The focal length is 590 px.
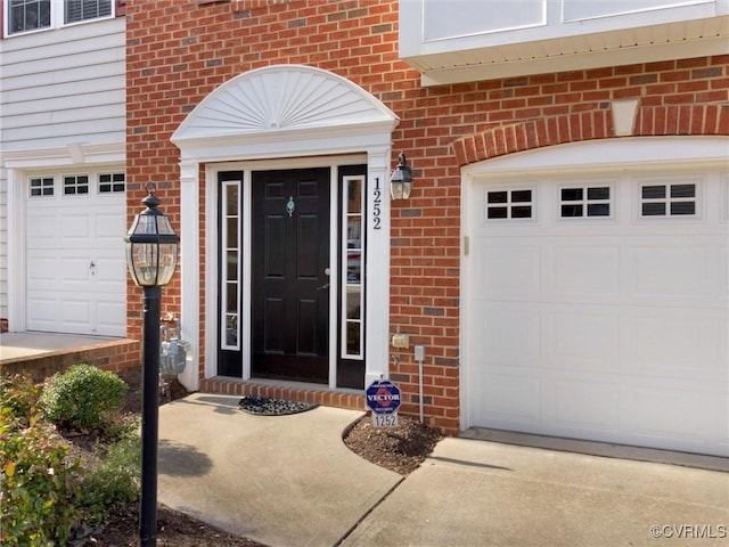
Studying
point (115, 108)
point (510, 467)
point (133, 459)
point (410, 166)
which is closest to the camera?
point (133, 459)

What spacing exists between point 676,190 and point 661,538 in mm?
2591

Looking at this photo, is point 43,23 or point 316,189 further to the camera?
point 43,23

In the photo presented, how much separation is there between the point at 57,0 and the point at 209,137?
350 centimetres

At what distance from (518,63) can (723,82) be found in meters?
1.46

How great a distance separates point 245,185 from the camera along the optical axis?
19.7ft

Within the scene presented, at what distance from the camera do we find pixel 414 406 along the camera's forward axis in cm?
516

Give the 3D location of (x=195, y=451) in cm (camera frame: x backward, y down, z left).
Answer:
(-445, 133, 127)

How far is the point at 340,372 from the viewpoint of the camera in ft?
18.5

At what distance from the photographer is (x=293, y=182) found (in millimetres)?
5820

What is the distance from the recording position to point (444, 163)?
5.04 metres

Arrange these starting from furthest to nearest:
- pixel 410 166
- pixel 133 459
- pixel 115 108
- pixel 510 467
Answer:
pixel 115 108 → pixel 410 166 → pixel 510 467 → pixel 133 459

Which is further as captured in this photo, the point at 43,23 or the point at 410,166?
the point at 43,23

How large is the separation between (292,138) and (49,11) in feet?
14.4

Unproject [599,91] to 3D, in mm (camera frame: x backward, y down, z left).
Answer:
(-4594, -1404, -1818)

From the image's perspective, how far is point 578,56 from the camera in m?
4.55

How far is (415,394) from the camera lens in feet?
16.9

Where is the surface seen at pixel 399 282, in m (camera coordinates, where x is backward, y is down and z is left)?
(-5.22, 0.08, -0.31)

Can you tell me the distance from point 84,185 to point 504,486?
6251 mm

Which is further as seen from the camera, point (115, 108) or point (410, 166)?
point (115, 108)

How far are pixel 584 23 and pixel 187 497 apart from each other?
4.19 meters

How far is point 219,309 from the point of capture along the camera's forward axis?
6.16 metres

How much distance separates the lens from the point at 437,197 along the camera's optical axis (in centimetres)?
507
